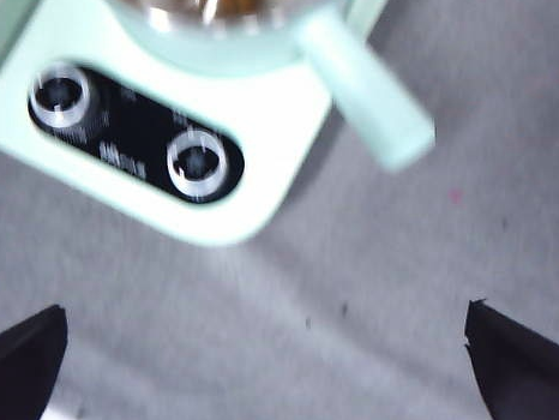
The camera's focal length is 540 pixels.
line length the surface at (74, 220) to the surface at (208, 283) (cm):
10.0
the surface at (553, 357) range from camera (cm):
9.7
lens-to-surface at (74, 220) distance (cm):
36.5
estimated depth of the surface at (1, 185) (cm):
36.5
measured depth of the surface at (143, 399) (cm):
36.0
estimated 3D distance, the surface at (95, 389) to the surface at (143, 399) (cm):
3.2
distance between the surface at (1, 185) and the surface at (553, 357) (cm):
36.0
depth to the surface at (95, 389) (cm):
35.9
